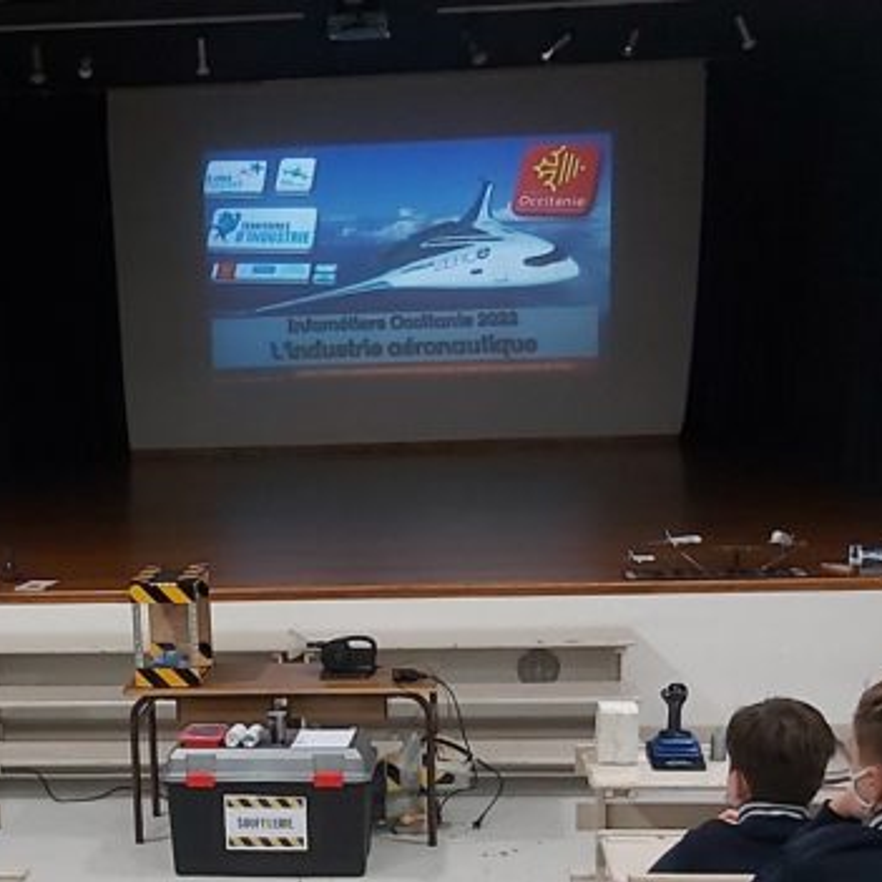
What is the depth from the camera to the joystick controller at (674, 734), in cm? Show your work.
Edge pixels: (674, 682), (674, 770)
Real span parallel to the image plane ≈ 21.3 cm
Span in the image = 770 − 682 = 88 px
Focal length ≈ 1650 px
Depth = focal length × real span / span in the image = 1650 × 21.3 / 88 = 399.4 cm
